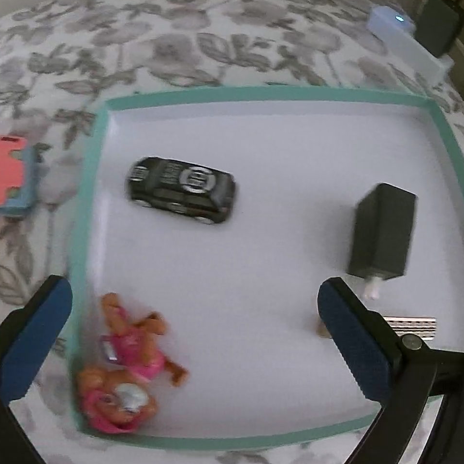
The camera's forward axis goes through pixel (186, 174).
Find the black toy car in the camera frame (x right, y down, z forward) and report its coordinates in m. [-0.005, 0.001, 0.177]
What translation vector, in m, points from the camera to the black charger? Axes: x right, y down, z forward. [0.106, 0.026, 0.139]
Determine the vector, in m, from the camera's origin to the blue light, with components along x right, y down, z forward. [0.231, -0.190, 0.244]
